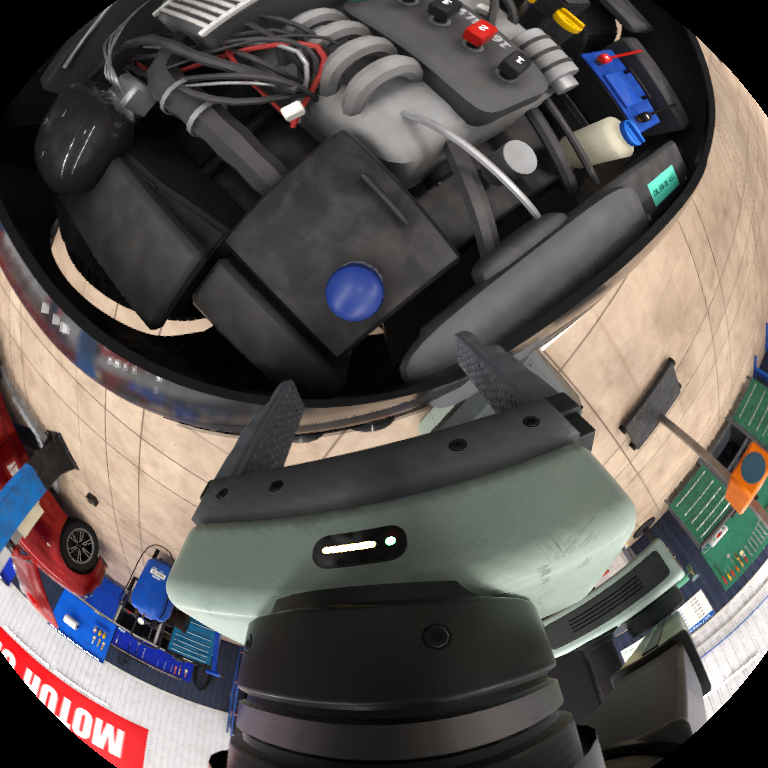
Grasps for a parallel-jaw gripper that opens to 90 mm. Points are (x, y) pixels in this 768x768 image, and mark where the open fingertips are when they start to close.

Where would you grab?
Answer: [[323, 277], [386, 304]]

